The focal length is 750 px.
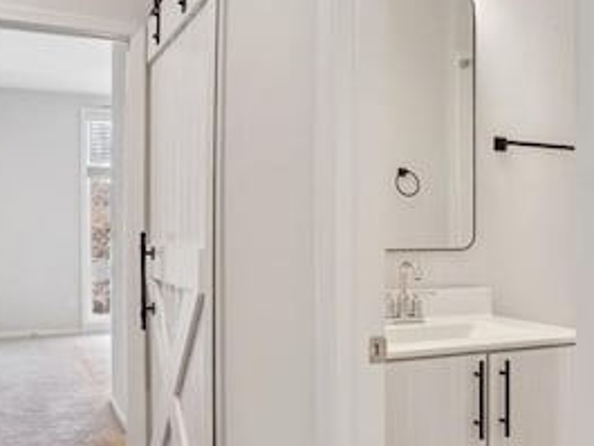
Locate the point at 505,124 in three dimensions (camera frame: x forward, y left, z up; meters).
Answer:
(2.63, -0.75, 0.35)

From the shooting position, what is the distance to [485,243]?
259cm

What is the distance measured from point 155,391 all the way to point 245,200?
1.47m

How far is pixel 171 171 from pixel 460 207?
1136 millimetres

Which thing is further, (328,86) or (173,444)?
(173,444)

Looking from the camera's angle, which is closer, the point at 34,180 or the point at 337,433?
the point at 337,433

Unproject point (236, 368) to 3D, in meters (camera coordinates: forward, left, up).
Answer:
(2.23, 0.17, -0.43)

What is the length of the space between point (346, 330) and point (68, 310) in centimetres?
775

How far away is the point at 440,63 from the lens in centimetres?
256

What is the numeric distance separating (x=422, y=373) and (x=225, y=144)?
0.93m

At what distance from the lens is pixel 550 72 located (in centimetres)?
271

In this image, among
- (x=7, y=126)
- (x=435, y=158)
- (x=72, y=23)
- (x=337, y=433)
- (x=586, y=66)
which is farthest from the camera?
(x=7, y=126)

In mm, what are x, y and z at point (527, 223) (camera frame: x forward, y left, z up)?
(2652, -843, 0)

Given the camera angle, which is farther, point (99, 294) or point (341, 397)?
point (99, 294)

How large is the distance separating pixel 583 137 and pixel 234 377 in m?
1.74

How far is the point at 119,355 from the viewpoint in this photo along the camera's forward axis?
15.1 ft

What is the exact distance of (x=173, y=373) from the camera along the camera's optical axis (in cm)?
284

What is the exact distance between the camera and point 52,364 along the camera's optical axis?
22.3 feet

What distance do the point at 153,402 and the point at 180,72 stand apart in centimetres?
144

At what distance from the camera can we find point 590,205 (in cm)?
65

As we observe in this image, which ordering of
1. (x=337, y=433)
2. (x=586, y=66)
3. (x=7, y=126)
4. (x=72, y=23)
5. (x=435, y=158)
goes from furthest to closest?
(x=7, y=126), (x=72, y=23), (x=435, y=158), (x=337, y=433), (x=586, y=66)

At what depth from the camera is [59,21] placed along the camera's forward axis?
3.42 metres

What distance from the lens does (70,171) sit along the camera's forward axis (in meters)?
8.78
